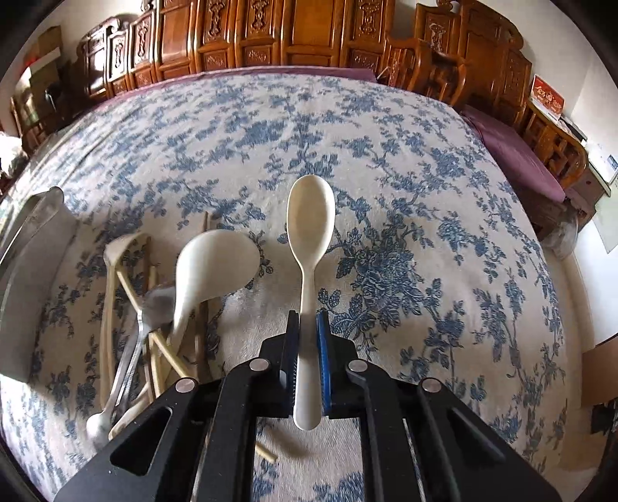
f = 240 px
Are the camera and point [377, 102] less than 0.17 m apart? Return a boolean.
False

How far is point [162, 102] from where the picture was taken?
0.340 m.

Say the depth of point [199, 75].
0.772 m.

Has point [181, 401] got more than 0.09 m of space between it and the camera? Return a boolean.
False

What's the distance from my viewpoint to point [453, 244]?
0.178 m.

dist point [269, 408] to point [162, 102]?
0.545 m.

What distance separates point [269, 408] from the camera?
0.065 m.

